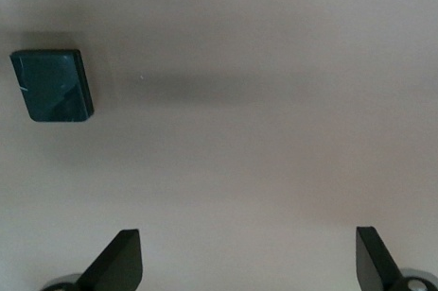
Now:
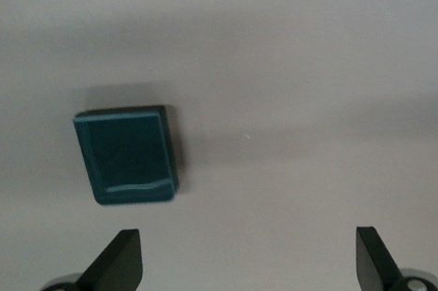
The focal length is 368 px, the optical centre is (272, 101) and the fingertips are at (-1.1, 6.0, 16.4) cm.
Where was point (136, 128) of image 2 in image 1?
[59, 67]
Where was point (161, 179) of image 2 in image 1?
[78, 107]
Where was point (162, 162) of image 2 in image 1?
[77, 92]
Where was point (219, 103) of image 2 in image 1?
[120, 50]
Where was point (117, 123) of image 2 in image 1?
[45, 60]
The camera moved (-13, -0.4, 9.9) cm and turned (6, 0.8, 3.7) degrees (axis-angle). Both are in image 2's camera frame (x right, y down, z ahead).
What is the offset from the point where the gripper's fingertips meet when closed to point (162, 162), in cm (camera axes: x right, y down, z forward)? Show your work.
In image 1: (77, 92)
Lens distortion: small
With the camera's turn undone = (77, 92) rotated by (-6, -0.8, -3.7) degrees = (70, 144)
Parallax in x = 70 - 162 = -92 px
Pixels from centre = 70 - 272 = -202 px
Depth = (focal length * move right - pixels from centre * move ahead) / parallax = (368 * (-13) - (-202) * 9.9) / (-92) = (-4784 - (-1999.8)) / (-92) = -2784.2 / (-92) = 30.3 cm
Right of the camera = (x - centre x) * depth / focal length = (162 - 272) * 30.3 / 368 = -9.1 cm
Down from the camera = (y - centre y) * depth / focal length = (162 - 101) * 30.3 / 368 = 5.0 cm
Offset = (right, down, depth) - fingertips = (-9.1, 5.0, 30.3) - (-1.1, 6.0, 16.4) = (-8.0, -1.0, 13.9) cm
Between the fingers? no
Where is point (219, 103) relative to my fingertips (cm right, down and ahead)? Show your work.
In image 1: (120, 50)
Lens distortion: small
With the camera's turn undone = (120, 50) rotated by (-6, -0.8, -3.7) degrees = (113, 99)
Parallax in x = 113 - 219 = -106 px
Pixels from centre = 113 - 272 = -159 px
Depth = (focal length * move right - pixels from centre * move ahead) / parallax = (368 * (-13) - (-159) * 9.9) / (-106) = (-4784 - (-1574.1)) / (-106) = -3209.9 / (-106) = 30.3 cm
Right of the camera = (x - centre x) * depth / focal length = (219 - 272) * 30.3 / 368 = -4.4 cm
Down from the camera = (y - centre y) * depth / focal length = (103 - 101) * 30.3 / 368 = 0.2 cm
Offset = (right, down, depth) - fingertips = (-4.4, 0.2, 30.3) - (-1.1, 6.0, 16.4) = (-3.3, -5.8, 13.9) cm
Between the fingers? no
